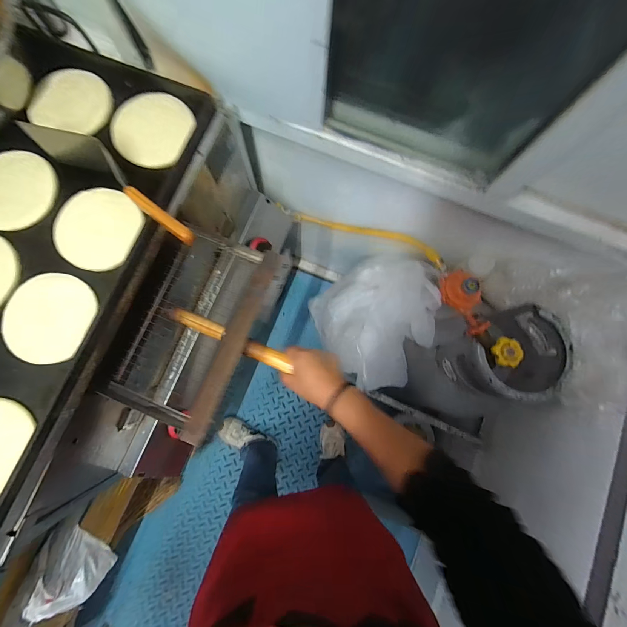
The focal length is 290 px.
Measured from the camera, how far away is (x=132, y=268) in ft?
1.33

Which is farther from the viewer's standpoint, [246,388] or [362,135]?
[246,388]

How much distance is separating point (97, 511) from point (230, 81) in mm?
887

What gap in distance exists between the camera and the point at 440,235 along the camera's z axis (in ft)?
2.64

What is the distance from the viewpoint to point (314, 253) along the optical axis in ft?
3.80

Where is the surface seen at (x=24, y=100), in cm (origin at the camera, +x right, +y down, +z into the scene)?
(-45.5, -33.5, 45.2)

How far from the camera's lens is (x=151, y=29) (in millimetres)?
442

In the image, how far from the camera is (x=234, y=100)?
48.8 centimetres

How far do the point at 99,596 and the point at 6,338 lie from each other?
1.36 meters

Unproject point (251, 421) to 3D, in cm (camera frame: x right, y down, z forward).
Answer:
(-25.2, 43.4, 115.8)

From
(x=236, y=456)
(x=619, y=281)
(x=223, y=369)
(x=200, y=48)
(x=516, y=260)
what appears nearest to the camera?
(x=223, y=369)

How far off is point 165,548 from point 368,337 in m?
1.20

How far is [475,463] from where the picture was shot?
837 mm

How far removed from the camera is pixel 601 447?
45.5 cm

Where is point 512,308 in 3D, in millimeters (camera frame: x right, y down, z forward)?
(443, -11, 638)

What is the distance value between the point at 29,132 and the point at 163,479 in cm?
117.3

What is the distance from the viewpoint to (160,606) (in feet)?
3.66

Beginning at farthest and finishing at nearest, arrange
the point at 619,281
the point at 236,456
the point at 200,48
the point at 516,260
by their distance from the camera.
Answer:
the point at 236,456, the point at 516,260, the point at 619,281, the point at 200,48

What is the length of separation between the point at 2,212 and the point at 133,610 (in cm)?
149.8

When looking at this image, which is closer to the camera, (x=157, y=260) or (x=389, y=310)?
(x=157, y=260)

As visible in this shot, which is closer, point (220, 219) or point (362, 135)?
point (362, 135)

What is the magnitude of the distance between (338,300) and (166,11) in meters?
0.61

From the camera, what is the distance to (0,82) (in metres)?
0.42
